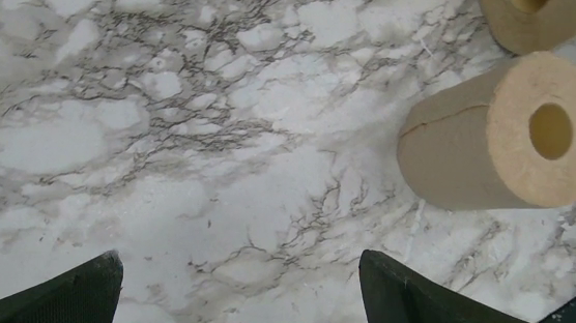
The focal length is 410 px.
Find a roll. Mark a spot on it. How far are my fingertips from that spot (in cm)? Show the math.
Where the fingertips would meet: pixel (240, 261), depth ≈ 14.9 cm
Roll: pixel (499, 140), depth ≈ 27.7 cm
Forward = object depth - fingertip depth = 27.7 - 14.9 = 12.8 cm
Right of the fingertips ≈ 17.2 cm
Down from the fingertips ≈ -6.7 cm
Distance = √(forward² + right² + down²) = √(12.8² + 17.2² + (-6.7)²) = 22.5 cm
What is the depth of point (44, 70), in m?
0.304
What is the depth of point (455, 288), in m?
0.392
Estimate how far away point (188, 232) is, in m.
0.330
